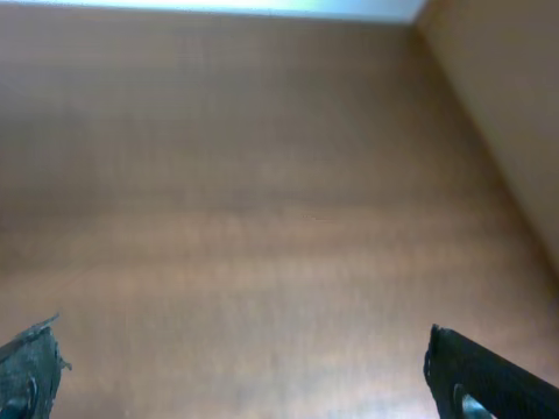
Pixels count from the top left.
Q1. closest to cam between point (163, 355) and point (515, 347)?
A1. Point (163, 355).

Q2. How far from point (545, 182) is point (515, 347)? Round it. Don't use digits.
A2. Twenty-five centimetres.

Q3. Does the camera see point (29, 185) from a shorter distance than point (232, 75)?
A3. Yes.

Q4. Estimate the camera's range to point (545, 182). Round it. Don't use digits.
A4. Fifty-eight centimetres.

Q5. How far is point (29, 185) to point (192, 29)? Round it. Don't use digits.
A5. Thirty-nine centimetres.

Q6. What's the range from the camera to point (217, 104)? Round it. Don't use digits.
A6. Fifty-seven centimetres.

Q7. Compute the depth of point (192, 29) in camera coordinates. Round it. Don't use digits.
A7. Sixty-four centimetres.

